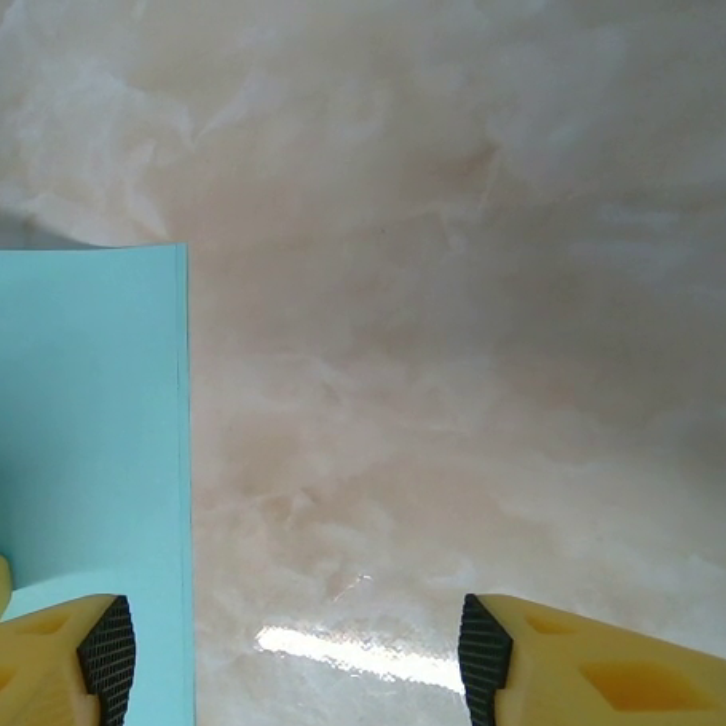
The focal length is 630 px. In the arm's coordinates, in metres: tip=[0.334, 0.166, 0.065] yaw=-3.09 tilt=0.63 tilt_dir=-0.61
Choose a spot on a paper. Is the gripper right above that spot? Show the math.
Paper: at (55, 415)
Going straight down, the gripper lands at: (419, 529)
Gap right in the picture ≈ -0.111 m
Gap up in the picture ≈ 0.021 m
Picture right, in the arm's axes = (cos(yaw), sin(yaw)) = (cos(-3.09), sin(-3.09)) = (-0.999, -0.052)
Picture up, in the arm's axes = (-sin(yaw), cos(yaw)) = (0.052, -0.999)
Move = gap right × picture right + gap up × picture up = -0.111 × (-0.999, -0.052) + 0.021 × (0.052, -0.999) = (0.112, -0.015) m
New position = tip + move = (0.334, 0.166) + (0.112, -0.015) = (0.446, 0.151) m
Length of the move = √(0.112² + (-0.015)²) = 0.113 m
Lined up (within 0.02 m)? 0.113 ≥ 0.02, so no
